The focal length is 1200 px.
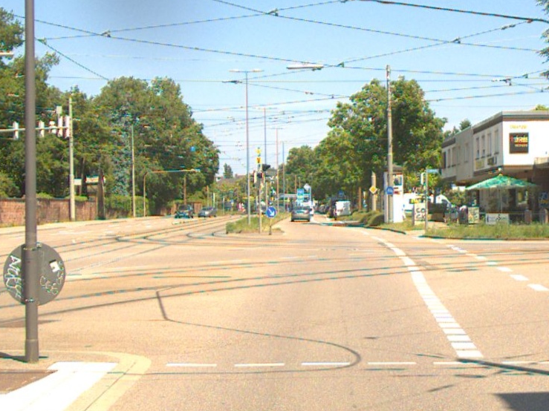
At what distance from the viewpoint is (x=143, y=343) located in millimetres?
13687

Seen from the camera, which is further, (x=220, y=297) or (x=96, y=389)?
(x=220, y=297)

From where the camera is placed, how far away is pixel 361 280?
24.3 m

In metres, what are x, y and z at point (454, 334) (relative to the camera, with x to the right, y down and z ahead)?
(2.13, 1.46, 14.13)

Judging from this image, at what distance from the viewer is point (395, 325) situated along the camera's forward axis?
15.2 metres

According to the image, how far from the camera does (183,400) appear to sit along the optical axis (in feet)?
31.9

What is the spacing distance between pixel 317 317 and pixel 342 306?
6.19ft

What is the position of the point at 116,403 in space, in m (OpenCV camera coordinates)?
(-1.25, 1.50, 9.64)

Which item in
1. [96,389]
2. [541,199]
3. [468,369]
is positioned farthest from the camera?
[541,199]

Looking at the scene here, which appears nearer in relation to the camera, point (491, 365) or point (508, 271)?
point (491, 365)

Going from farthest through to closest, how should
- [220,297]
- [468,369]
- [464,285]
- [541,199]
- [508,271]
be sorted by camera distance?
[541,199], [508,271], [464,285], [220,297], [468,369]

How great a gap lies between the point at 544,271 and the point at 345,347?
1379 centimetres

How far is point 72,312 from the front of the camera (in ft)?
57.7

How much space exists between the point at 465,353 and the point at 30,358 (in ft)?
14.3

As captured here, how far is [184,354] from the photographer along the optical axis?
12.6m

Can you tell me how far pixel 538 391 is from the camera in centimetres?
998

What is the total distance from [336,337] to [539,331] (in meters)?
2.46

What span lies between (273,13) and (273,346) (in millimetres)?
13498

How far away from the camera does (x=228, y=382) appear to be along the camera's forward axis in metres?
10.8

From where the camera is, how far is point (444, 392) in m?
9.92

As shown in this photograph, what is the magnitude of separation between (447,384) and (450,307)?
7.40m

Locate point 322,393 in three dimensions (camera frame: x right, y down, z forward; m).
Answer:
(0.40, 1.50, 10.00)

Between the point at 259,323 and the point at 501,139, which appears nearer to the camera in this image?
the point at 259,323
